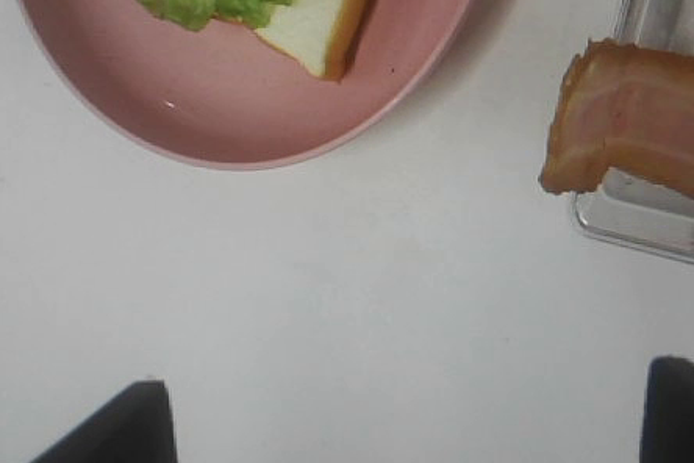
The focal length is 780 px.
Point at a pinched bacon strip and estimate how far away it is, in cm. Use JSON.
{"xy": [680, 121], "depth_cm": 27.0}
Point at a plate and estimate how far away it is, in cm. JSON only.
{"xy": [211, 97], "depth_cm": 32.7}
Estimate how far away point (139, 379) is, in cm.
36.6
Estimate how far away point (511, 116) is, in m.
0.300
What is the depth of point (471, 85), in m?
0.303
